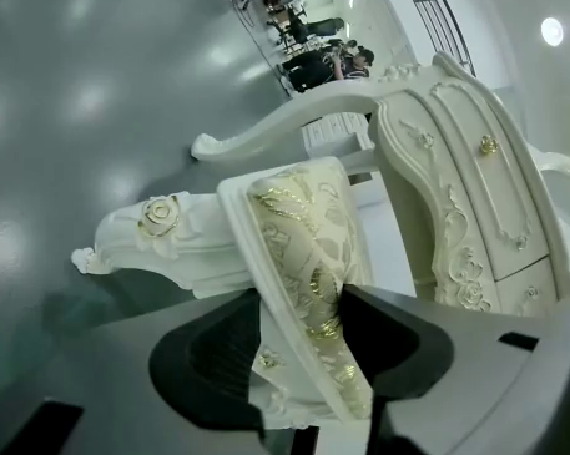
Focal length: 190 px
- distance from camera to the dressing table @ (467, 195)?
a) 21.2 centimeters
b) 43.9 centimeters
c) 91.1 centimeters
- a
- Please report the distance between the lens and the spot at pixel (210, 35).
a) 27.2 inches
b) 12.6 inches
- a
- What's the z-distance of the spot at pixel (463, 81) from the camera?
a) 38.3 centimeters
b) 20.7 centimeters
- b
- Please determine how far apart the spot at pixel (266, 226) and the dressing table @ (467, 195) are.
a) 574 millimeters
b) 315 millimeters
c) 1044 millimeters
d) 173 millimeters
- b
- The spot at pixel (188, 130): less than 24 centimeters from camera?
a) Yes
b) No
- b
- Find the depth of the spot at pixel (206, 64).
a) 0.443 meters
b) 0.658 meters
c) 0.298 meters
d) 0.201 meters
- b
